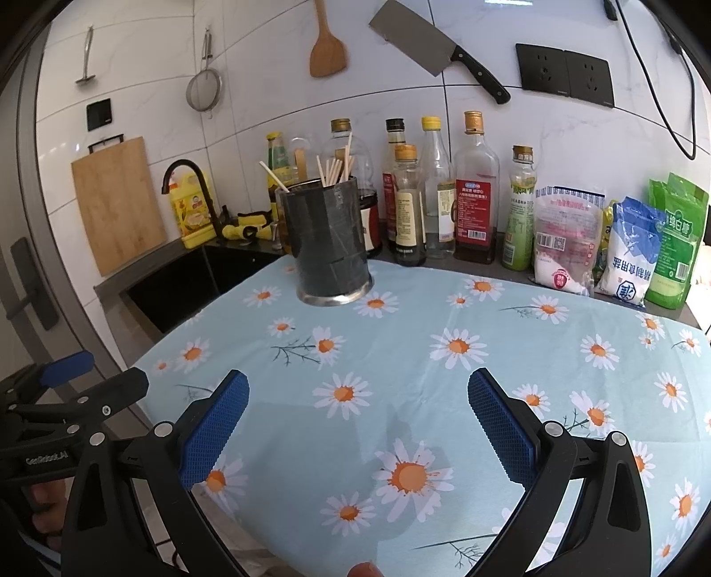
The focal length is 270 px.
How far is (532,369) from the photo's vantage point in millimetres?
234

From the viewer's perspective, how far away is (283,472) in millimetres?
182

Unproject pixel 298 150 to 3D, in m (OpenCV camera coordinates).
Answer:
(-0.103, -0.266, 0.446)

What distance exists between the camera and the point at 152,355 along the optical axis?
32.1 centimetres

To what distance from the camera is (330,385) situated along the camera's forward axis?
0.858 feet

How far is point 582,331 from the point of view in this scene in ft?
0.845

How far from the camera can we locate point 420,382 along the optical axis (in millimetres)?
250

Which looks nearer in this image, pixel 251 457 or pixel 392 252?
pixel 251 457

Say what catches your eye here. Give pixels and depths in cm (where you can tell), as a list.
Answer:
- bench (693,310)
- dark holder (331,244): 34.5 cm

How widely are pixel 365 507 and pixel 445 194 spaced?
16.86 inches

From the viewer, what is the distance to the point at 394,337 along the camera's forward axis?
0.311 metres

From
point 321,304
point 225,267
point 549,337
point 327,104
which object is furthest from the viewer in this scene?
point 225,267

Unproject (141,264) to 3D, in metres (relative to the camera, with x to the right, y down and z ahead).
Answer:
(-0.655, -0.093, 0.647)

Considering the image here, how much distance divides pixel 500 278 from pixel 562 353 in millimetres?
179

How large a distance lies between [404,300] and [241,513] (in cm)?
31.9

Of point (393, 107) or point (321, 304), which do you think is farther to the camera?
point (393, 107)

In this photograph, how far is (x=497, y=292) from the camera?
358 millimetres

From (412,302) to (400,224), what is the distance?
0.139 meters
